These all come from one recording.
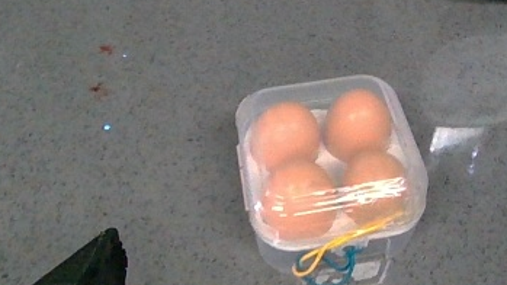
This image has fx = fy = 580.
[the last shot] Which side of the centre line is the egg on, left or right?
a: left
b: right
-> b: right
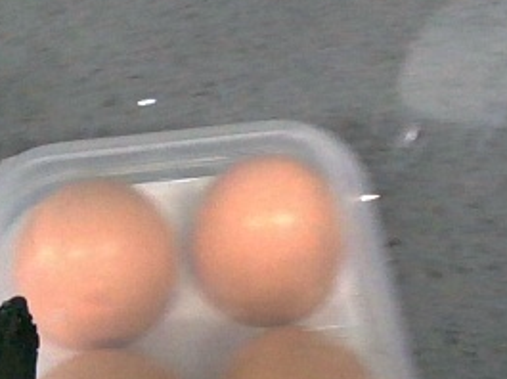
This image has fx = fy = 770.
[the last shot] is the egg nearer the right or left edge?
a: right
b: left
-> b: left
